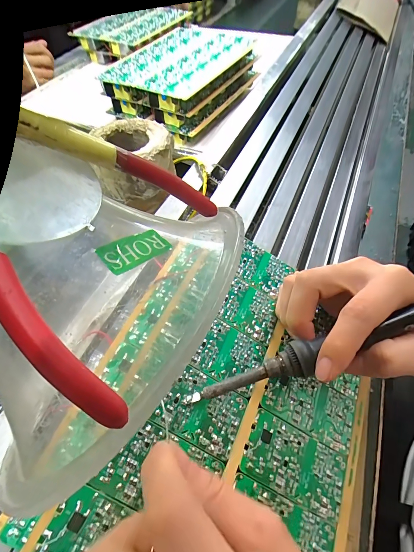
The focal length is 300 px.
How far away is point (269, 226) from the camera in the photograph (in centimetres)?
35.9

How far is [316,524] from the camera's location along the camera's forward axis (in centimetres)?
18.4

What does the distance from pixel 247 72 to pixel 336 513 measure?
23.08 inches

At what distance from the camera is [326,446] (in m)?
0.21

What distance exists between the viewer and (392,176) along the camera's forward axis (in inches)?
20.14

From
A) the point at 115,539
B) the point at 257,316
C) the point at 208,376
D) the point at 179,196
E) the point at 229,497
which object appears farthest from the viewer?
the point at 257,316

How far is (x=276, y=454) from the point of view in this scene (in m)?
0.19

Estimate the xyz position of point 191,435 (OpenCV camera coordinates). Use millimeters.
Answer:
(-10, 98, 182)

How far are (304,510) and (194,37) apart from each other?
644mm

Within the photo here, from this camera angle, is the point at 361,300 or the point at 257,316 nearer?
the point at 361,300

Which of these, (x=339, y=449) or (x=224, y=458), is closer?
(x=224, y=458)

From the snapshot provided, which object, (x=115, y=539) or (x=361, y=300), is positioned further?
(x=361, y=300)

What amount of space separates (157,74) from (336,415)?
46.5cm

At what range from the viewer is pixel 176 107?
1.298 feet

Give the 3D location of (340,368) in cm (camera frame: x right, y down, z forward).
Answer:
(7.4, 5.1, 16.4)

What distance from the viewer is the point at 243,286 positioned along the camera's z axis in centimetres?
23.9

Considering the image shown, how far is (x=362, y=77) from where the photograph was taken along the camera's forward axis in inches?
29.31

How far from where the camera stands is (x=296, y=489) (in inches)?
7.43

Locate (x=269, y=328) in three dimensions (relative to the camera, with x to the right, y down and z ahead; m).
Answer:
(0.049, 0.041, 0.231)

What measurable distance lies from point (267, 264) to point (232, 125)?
58.0 cm

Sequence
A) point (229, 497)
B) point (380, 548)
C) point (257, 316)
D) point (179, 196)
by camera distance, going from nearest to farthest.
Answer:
point (229, 497) < point (179, 196) < point (257, 316) < point (380, 548)

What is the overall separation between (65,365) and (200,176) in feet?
1.00

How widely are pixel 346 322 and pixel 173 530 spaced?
0.13 meters
